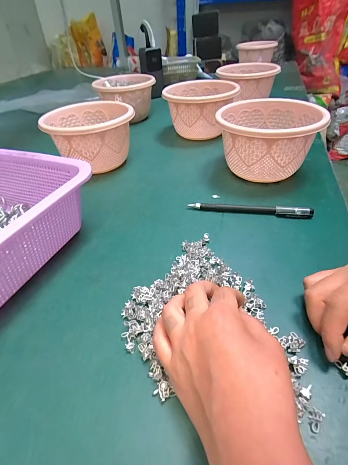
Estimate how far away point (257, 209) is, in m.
0.328
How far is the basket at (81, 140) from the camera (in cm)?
44.5
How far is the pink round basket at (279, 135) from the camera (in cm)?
38.9
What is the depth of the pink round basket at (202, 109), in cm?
52.7
